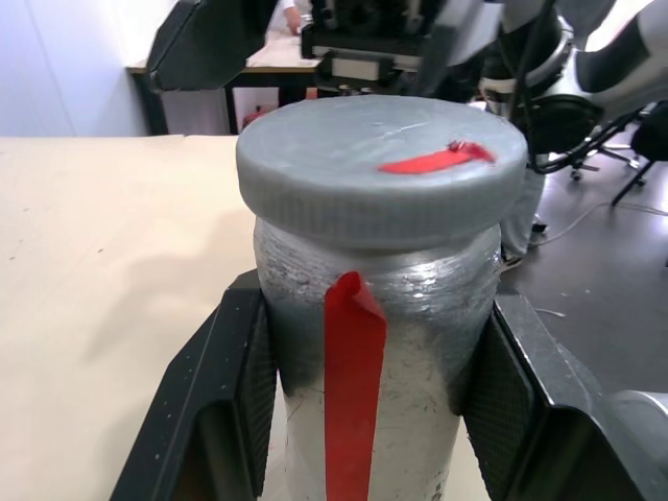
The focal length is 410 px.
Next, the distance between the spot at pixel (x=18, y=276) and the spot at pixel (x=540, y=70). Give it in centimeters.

46.9 centimeters.

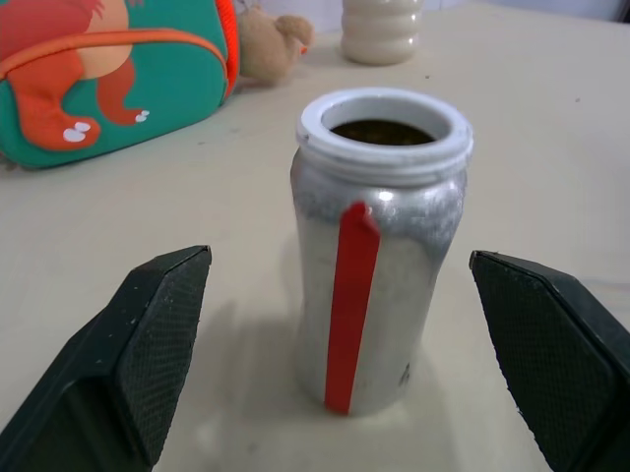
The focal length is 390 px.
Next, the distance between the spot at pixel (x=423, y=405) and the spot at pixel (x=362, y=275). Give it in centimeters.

7.6 centimeters.

